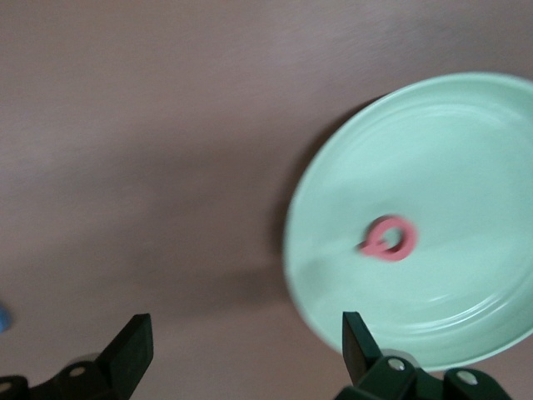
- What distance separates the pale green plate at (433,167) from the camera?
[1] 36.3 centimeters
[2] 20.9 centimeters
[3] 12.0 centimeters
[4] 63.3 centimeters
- [2] 20.9 centimeters
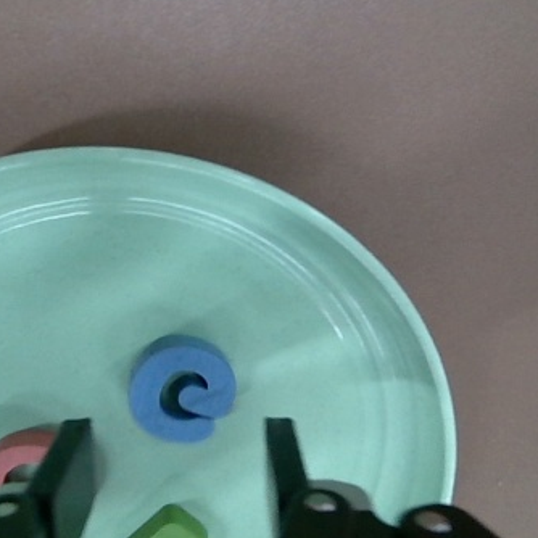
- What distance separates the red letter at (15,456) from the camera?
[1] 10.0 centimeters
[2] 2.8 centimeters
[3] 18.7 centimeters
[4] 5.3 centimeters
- [3] 18.7 centimeters
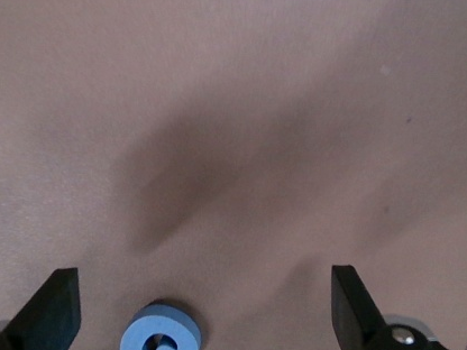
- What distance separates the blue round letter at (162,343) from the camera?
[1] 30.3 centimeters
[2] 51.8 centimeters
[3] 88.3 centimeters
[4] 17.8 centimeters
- [4] 17.8 centimeters
